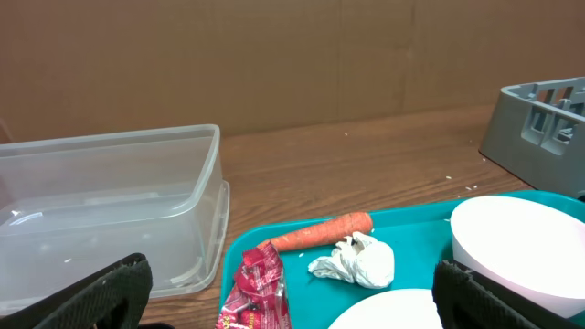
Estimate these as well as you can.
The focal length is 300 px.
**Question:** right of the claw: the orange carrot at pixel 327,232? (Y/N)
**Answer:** Y

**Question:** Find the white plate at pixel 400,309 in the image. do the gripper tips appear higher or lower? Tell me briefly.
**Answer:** The gripper tips are higher in the image.

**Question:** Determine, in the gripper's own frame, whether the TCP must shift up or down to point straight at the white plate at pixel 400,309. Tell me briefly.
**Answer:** Move down.

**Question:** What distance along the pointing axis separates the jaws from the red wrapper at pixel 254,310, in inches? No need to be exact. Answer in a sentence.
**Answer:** For the fingertips to be even with the red wrapper at pixel 254,310, the arm must advance 4 inches.

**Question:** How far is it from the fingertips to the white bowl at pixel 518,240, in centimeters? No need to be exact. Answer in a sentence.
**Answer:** The gap between the jaw tips and the white bowl at pixel 518,240 is about 26 centimeters.

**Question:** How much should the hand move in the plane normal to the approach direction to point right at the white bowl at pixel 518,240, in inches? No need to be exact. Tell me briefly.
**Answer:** The gripper should go 8 inches right and 4 inches down.

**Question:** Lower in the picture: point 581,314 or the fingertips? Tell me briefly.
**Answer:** Point 581,314 is lower in the picture.

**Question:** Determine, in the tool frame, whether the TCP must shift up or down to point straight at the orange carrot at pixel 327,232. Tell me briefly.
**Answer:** It's down in the gripper's frame.

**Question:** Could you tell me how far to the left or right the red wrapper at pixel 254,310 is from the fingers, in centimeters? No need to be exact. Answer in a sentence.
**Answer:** Relative to the jaws, the side-to-side position of the red wrapper at pixel 254,310 is 3 centimeters left.

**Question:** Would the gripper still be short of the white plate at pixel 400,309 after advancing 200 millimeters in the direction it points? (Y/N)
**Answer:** N

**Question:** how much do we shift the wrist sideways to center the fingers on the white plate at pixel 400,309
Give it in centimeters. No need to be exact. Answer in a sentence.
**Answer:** Measured left/right from the fingertips, the white plate at pixel 400,309 sits 9 centimeters right.

